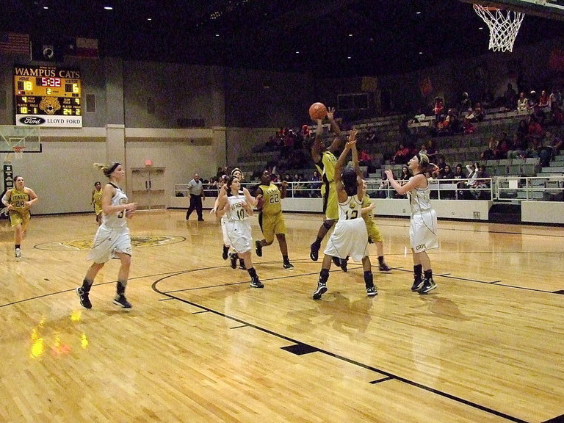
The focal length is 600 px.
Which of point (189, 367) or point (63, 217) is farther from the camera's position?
point (63, 217)

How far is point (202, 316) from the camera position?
6210 mm

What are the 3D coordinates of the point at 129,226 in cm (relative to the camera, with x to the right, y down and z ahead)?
(-483, 48, 1910)

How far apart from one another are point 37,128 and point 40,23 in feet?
15.1

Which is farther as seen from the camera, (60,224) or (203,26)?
(203,26)

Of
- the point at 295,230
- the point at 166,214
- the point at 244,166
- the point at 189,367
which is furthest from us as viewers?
the point at 244,166

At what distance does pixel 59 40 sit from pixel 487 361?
80.1 ft

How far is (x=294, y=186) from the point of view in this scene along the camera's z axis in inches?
936

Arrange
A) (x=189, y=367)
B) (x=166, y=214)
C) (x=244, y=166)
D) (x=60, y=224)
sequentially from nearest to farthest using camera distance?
(x=189, y=367) < (x=60, y=224) < (x=166, y=214) < (x=244, y=166)

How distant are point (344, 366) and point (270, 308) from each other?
2182mm

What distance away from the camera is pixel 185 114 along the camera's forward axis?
29394 mm

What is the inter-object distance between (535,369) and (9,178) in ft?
78.9

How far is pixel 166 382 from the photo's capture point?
420cm

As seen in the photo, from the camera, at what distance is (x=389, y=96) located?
30002mm

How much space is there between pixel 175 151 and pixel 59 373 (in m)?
25.5

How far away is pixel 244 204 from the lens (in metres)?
7.92

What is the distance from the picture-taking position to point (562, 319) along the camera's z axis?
18.6 ft

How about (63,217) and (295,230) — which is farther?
(63,217)

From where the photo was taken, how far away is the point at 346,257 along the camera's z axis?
270 inches

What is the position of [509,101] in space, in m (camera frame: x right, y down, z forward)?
(7.98, -3.86, 21.27)

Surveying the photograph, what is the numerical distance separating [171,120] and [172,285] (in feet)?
72.1

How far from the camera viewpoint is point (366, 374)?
4.24 m

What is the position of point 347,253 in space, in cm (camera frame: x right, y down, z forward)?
(72, 46, 663)
